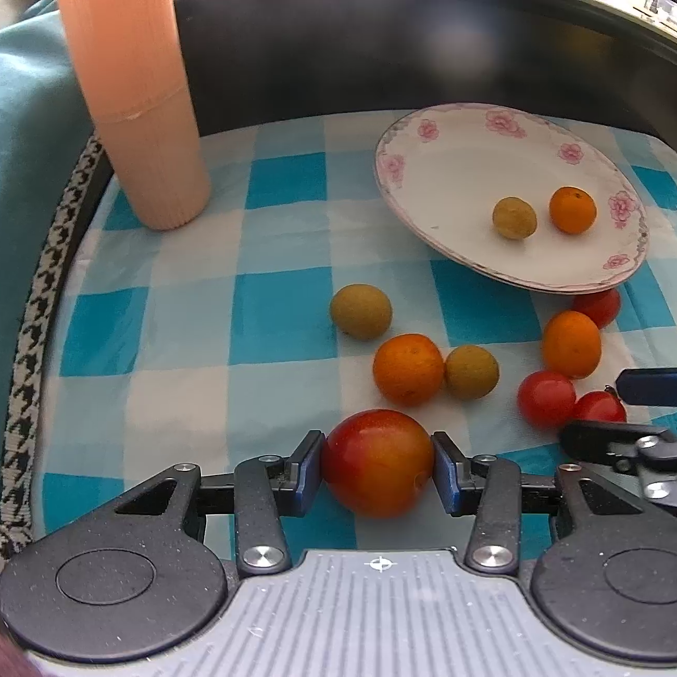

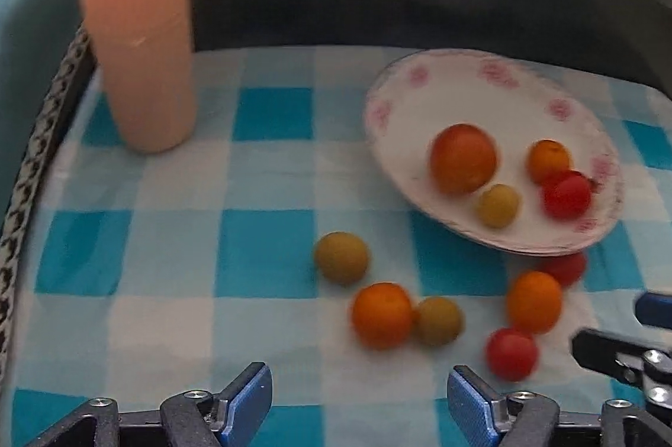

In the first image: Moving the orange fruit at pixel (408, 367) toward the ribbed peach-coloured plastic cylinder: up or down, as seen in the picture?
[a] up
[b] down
[a]
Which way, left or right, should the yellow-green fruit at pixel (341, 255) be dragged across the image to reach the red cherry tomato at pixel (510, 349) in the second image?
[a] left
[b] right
[b]
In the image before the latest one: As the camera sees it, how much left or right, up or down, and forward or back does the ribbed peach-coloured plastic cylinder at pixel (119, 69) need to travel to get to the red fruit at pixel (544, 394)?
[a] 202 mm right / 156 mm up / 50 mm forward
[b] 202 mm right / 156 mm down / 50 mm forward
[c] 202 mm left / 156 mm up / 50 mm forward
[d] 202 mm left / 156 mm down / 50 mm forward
[b]
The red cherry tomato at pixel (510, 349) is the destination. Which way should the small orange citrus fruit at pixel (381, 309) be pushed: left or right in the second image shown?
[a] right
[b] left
[a]
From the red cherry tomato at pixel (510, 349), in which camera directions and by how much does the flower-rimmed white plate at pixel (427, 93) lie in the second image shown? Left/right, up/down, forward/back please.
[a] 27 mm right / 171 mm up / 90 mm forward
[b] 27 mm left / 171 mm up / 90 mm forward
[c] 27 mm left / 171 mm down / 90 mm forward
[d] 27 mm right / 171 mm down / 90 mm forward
[b]
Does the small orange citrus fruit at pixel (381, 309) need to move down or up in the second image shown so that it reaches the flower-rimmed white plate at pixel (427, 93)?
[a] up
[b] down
[a]
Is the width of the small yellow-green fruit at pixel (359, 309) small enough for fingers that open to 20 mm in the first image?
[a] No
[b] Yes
[a]
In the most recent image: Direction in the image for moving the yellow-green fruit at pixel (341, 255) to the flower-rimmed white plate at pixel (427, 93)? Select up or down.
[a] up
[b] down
[a]
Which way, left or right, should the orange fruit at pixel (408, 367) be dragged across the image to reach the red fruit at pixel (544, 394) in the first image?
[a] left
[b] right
[b]
